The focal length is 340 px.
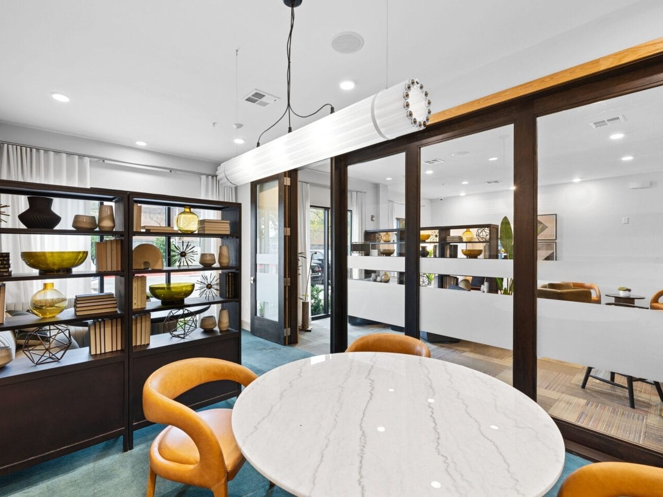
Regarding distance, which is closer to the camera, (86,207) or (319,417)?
(319,417)

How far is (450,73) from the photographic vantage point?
8.45 feet

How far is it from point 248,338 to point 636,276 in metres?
4.22

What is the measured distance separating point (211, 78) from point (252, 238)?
269 centimetres

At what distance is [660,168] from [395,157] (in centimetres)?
184

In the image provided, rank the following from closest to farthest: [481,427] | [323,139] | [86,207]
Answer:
[481,427] → [323,139] → [86,207]

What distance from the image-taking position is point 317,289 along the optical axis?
246 inches

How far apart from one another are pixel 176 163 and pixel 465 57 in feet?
13.4

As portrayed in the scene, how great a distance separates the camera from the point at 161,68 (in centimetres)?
251

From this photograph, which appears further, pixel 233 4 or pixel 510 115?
pixel 510 115

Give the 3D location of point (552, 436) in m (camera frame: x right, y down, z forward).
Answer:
(0.69, 0.59, 1.08)

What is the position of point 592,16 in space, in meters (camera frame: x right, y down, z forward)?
(1.45, -1.29, 1.93)

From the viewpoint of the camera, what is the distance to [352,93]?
2.92 metres

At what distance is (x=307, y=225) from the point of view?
216 inches

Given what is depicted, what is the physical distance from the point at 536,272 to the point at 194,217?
8.18 ft

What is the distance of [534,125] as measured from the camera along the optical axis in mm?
2348

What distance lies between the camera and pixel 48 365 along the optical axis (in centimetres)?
195

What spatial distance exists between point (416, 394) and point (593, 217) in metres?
1.68

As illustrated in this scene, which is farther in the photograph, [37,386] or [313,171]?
[313,171]

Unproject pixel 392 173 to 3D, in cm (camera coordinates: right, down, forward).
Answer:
(59, -74, 331)

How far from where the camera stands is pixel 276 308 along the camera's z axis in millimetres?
4696

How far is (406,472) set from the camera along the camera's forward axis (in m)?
0.88

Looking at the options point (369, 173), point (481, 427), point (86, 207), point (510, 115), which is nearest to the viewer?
point (481, 427)
